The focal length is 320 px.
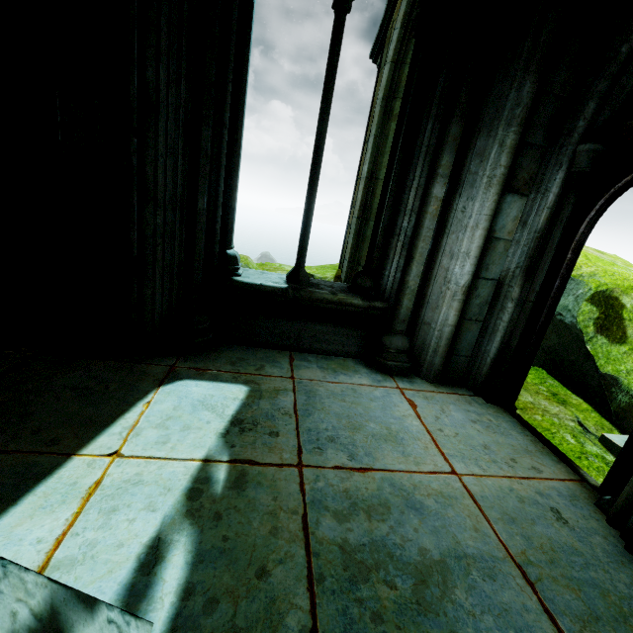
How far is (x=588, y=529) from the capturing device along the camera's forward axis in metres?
1.94

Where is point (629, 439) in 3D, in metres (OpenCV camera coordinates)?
(2.09, 0.82, 2.12)

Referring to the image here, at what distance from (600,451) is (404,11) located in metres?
7.63

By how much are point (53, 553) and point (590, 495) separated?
3.19m

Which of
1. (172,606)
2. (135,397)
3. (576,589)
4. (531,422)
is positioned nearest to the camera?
(172,606)

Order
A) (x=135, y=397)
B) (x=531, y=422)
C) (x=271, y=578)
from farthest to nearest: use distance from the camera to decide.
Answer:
(x=531, y=422), (x=135, y=397), (x=271, y=578)

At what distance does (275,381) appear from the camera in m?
2.93

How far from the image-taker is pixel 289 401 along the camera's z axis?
2.67 metres

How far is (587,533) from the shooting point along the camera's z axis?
6.28 feet

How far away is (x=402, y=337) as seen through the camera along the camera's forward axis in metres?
3.53

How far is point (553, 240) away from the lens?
284 cm

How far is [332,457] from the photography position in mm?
2137

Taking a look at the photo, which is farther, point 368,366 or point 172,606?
point 368,366

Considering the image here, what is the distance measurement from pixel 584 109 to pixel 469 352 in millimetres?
2296

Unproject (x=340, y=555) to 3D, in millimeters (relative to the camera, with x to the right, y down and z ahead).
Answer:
(117, 1154, 1529)

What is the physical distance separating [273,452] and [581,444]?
302cm

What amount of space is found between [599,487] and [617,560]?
62cm

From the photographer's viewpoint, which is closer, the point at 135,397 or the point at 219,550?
the point at 219,550

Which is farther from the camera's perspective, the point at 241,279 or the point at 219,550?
the point at 241,279

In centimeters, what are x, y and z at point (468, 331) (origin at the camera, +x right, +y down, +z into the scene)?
(160, 16, 334)

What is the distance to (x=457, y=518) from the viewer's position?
6.07 feet

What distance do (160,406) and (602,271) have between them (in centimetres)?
643

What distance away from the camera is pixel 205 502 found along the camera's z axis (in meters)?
1.66
